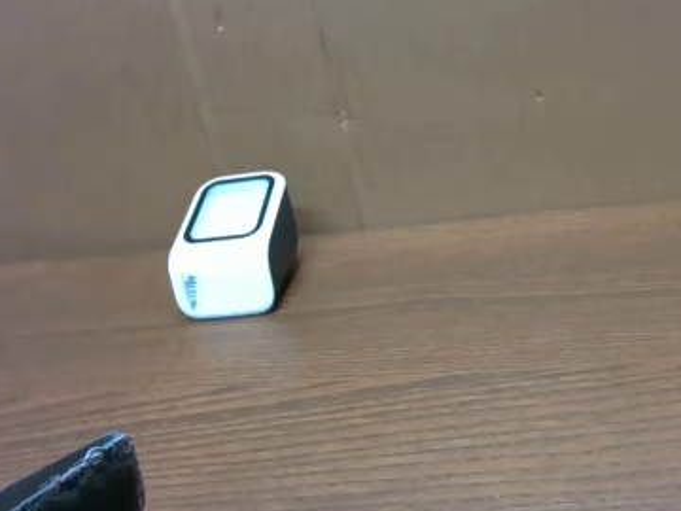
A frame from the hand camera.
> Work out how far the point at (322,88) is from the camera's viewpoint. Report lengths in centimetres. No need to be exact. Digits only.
61
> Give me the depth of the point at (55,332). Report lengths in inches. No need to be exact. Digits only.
24
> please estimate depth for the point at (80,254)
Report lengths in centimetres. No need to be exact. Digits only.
78
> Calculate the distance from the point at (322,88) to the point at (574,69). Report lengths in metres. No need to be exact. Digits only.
0.24
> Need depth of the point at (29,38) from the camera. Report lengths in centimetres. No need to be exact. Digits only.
68
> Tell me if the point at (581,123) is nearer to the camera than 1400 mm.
yes
